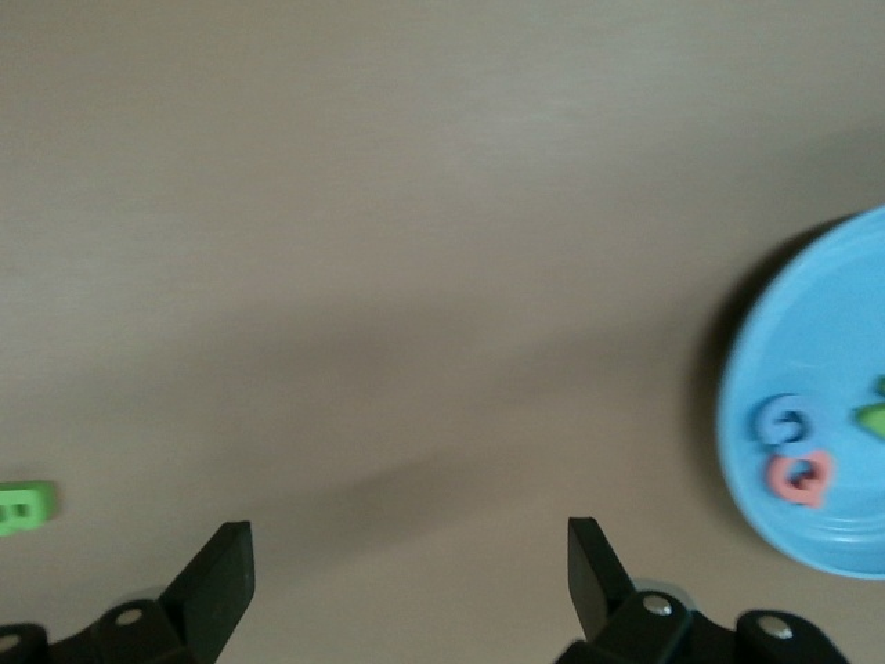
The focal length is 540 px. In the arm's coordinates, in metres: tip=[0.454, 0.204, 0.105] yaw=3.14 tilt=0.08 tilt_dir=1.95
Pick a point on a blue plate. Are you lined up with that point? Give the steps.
Blue plate: at (804, 381)
Spot straight below the gripper: (415, 409)
Error right in the picture ≈ 0.202 m
Error up in the picture ≈ 0.010 m
Picture right, in the arm's axes = (cos(yaw), sin(yaw)) = (cos(3.14), sin(3.14)) = (-1.000, 0.002)
Picture up, in the arm's axes = (-sin(yaw), cos(yaw)) = (-0.002, -1.000)
Move = error right × picture right + error up × picture up = 0.202 × (-1.000, 0.002) + 0.010 × (-0.002, -1.000) = (-0.202, -0.010) m
New position = tip + move = (0.454, 0.204) + (-0.202, -0.010) = (0.252, 0.194) m
Length of the move = √((-0.202)² + (-0.010)²) = 0.202 m
Lined up (within 0.02 m)? 0.202 ≥ 0.02, so no
